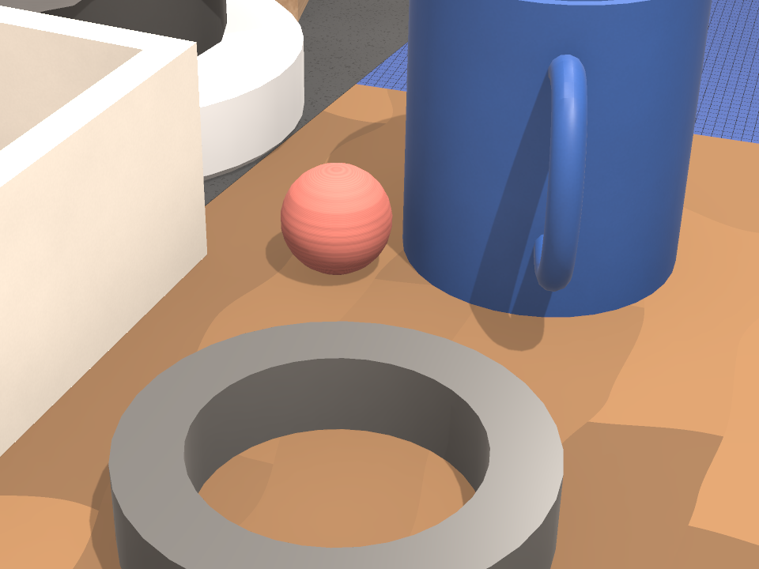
The distance from the camera to the ball located at 336,218 is 18 in.
The distance from the camera to the mug located at 504,148 is 18 in.
The distance from the camera to the spot at 38,402 is 17 in.
The distance from the camera to the spot at 57,240 is 16 in.
The distance from the camera to the spot at 388,391 is 16 in.
